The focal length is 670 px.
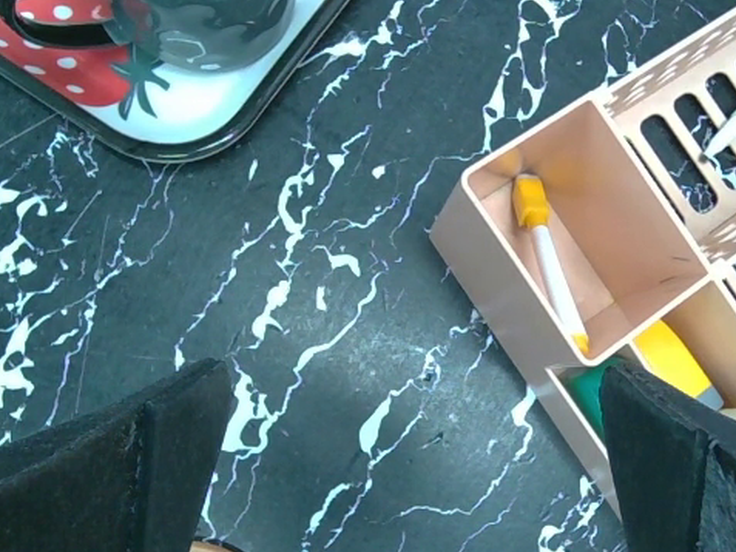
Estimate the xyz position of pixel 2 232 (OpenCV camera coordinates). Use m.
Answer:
(-0.160, -0.019, 0.315)

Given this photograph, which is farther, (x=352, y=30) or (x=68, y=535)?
(x=352, y=30)

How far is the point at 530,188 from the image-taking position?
1.023 feet

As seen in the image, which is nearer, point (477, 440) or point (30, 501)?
point (30, 501)

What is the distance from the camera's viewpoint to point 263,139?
329 mm

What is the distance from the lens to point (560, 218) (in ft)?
1.063

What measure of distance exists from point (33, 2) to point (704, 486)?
346 mm

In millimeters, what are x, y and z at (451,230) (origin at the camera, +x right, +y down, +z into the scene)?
(36, -19, 284)

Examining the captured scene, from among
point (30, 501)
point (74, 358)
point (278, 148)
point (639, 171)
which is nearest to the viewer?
point (30, 501)

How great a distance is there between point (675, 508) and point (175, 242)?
26.4 cm

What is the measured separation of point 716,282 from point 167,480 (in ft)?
0.671

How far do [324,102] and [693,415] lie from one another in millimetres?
266

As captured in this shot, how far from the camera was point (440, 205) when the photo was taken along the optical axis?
328mm

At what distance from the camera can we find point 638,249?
10.76 inches

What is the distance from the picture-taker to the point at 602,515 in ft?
1.008

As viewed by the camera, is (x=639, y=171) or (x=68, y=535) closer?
(x=68, y=535)

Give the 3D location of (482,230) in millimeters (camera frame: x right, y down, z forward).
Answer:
(43, -17, 247)

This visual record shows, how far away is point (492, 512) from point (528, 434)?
0.132ft

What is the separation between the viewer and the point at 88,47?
1.014 feet

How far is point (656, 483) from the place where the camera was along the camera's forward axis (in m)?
0.106

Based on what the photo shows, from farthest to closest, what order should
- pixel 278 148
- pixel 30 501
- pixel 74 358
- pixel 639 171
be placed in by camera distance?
pixel 278 148
pixel 74 358
pixel 639 171
pixel 30 501

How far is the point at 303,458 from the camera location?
0.305 m

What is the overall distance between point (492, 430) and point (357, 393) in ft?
0.219
